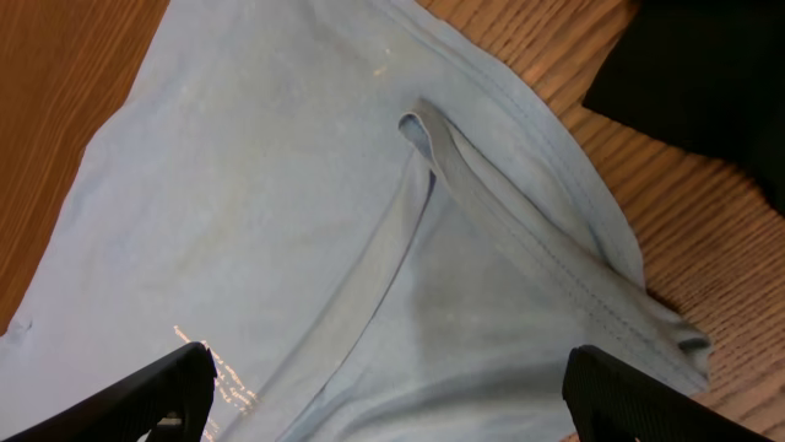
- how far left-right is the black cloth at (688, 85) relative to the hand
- right: 0.119 m
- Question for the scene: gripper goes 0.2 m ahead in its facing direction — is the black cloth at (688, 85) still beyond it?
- nope
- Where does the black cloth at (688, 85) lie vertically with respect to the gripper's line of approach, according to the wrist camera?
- up: 0.055 m
